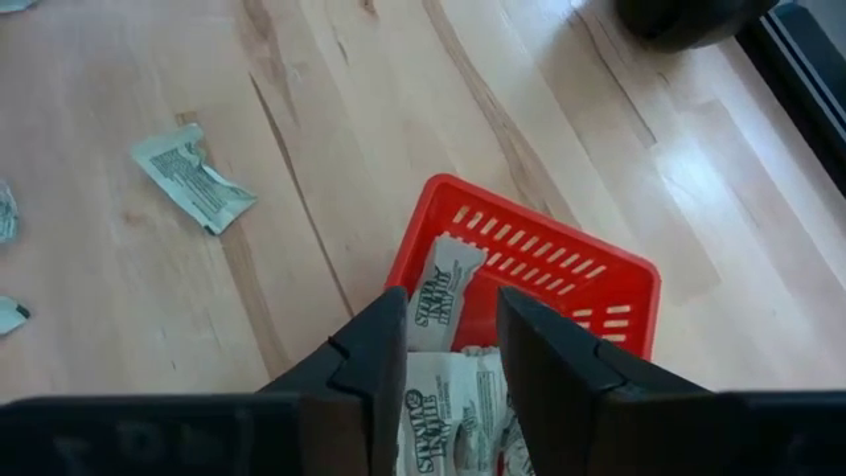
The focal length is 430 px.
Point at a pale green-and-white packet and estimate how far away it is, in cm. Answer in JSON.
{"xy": [168, 154], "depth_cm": 20.8}
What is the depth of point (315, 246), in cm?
21.5
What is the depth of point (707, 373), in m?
0.24
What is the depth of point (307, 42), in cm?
24.9
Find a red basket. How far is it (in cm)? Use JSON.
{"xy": [598, 283], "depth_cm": 20.4}
